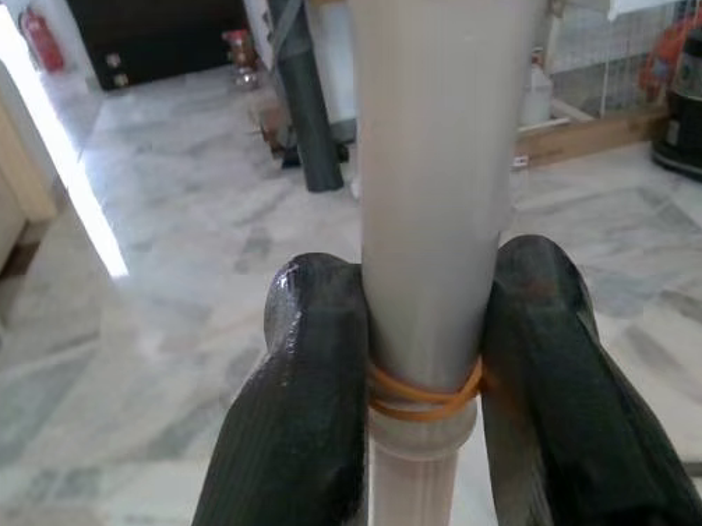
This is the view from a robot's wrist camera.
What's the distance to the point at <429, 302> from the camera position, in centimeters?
~8.0 cm
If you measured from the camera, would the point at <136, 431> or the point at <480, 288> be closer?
the point at <480, 288>
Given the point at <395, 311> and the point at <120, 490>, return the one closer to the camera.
the point at <395, 311>
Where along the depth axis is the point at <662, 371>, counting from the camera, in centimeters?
~107.0 cm
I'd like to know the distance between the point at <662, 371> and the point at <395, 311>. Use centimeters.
~117.2 cm
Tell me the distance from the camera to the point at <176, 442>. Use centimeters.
~113.6 cm
